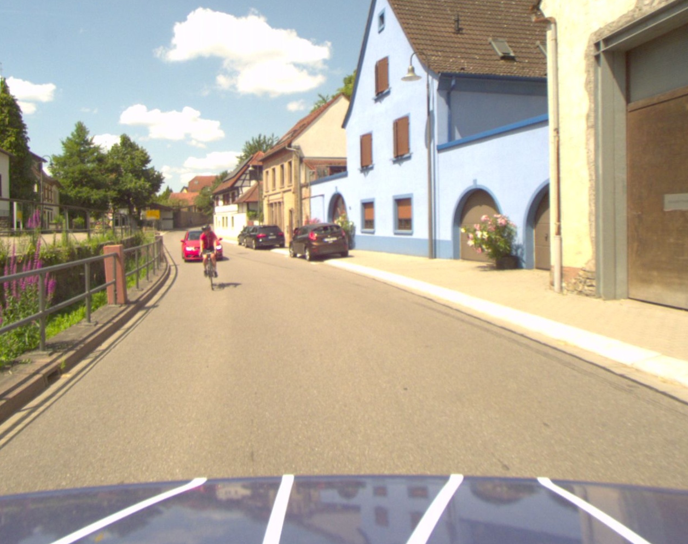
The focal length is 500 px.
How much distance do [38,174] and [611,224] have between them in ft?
152

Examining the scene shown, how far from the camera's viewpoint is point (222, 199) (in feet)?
194

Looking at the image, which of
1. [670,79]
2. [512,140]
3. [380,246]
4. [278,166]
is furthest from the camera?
[278,166]

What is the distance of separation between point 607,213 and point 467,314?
2709mm

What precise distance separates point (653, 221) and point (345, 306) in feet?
17.1

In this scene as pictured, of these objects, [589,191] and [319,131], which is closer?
[589,191]

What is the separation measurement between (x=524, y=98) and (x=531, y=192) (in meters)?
6.60

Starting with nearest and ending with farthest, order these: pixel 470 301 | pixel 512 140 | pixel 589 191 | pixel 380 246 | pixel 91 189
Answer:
pixel 589 191 < pixel 470 301 < pixel 512 140 < pixel 380 246 < pixel 91 189

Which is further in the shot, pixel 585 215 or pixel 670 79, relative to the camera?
pixel 585 215

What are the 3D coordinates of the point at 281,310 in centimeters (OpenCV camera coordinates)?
(-127, 71, 968)

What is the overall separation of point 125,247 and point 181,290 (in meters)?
5.85

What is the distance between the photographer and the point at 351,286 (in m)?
12.7

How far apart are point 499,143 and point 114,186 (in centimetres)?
6480

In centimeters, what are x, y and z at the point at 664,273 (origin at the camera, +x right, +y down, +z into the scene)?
(457, -1, 786)

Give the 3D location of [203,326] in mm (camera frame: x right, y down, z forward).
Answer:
(-2399, 902, 8243)

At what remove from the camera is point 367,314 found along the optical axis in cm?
902

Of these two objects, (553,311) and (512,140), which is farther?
(512,140)

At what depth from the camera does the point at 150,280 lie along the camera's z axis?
1417 cm

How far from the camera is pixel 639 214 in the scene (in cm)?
831

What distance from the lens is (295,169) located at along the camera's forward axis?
3468 cm

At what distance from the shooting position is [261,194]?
146 ft

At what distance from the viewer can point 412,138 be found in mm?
18587

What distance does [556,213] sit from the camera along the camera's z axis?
9414mm
